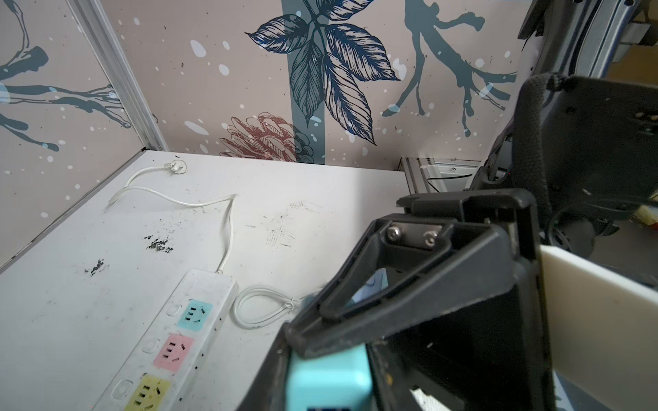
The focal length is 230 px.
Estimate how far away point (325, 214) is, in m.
0.49
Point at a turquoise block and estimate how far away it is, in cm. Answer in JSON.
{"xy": [330, 381], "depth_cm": 6.5}
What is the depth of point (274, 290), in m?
0.36
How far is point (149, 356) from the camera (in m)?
0.28
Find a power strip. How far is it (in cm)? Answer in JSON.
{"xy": [151, 383], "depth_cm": 25.7}
